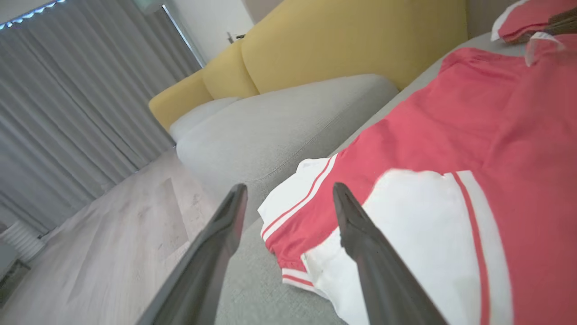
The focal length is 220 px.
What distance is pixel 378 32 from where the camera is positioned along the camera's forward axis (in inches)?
24.81

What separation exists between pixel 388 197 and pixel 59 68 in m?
3.682

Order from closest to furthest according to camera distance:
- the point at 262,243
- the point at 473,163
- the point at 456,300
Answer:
1. the point at 456,300
2. the point at 473,163
3. the point at 262,243

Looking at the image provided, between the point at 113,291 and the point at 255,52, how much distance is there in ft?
4.572

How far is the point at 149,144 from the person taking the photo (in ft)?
9.889

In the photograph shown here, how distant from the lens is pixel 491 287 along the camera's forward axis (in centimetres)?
10.9

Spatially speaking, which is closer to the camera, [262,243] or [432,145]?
[432,145]

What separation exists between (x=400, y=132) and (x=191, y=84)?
99.71 inches

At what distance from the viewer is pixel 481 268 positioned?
0.117 meters

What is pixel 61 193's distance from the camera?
2606 millimetres

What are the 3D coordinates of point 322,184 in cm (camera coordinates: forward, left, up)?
(26.5, -4.2, -1.5)

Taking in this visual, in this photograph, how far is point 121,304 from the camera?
88.2 cm

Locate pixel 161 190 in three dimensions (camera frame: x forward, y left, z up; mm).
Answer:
(1803, 1047, -155)

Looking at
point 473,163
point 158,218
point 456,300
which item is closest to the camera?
point 456,300

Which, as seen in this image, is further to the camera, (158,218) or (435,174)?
(158,218)

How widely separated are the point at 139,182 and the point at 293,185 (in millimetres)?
2653

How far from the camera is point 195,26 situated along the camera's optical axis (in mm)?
2382

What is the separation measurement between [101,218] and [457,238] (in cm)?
260.9

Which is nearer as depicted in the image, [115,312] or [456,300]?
[456,300]

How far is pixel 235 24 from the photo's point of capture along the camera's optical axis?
175.1cm

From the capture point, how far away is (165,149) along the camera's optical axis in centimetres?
313.0

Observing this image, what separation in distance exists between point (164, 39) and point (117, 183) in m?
2.017

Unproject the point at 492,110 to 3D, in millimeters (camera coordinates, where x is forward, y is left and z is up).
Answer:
(220, -212, 63)
